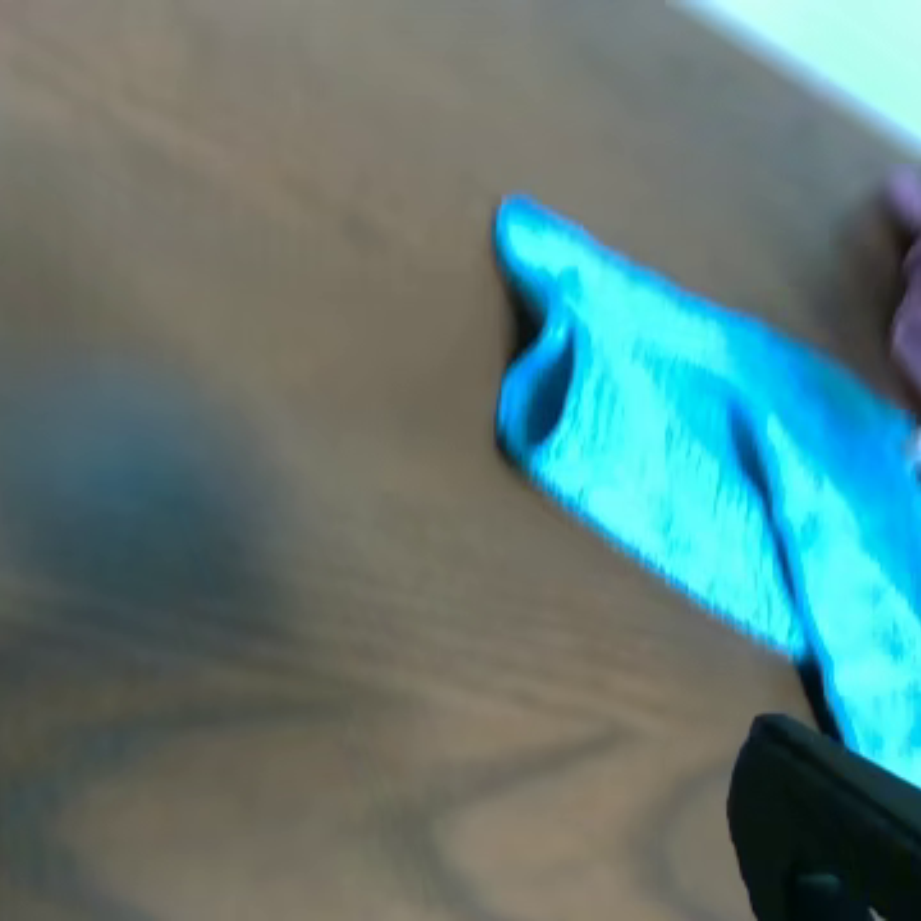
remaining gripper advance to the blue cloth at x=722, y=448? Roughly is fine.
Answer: around 26cm
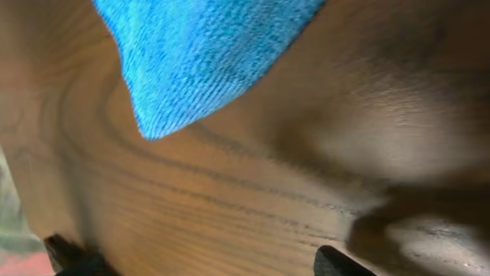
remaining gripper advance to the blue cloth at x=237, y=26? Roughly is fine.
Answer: around 3cm
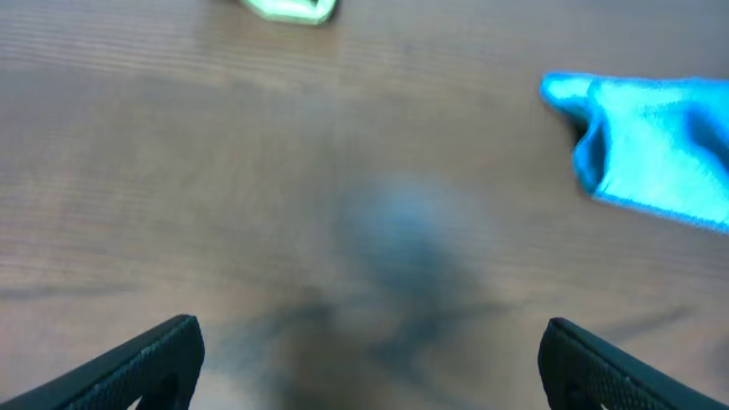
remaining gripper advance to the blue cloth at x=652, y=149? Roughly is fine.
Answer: around 20cm
